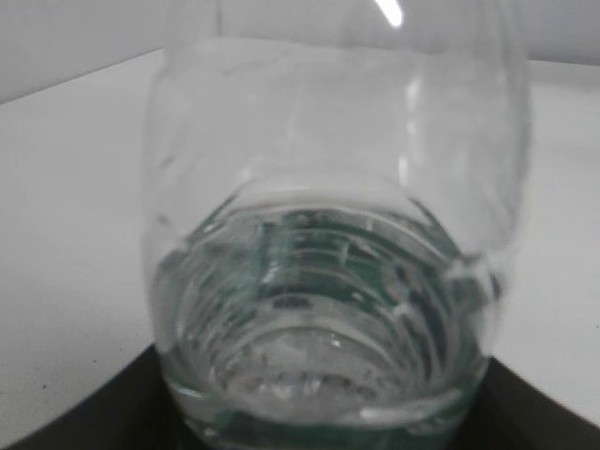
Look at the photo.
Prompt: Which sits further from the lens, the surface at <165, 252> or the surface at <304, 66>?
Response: The surface at <304, 66>.

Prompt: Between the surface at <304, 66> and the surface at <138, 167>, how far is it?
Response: 8.7 inches.

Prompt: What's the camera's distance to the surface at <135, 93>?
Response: 17.4 inches.

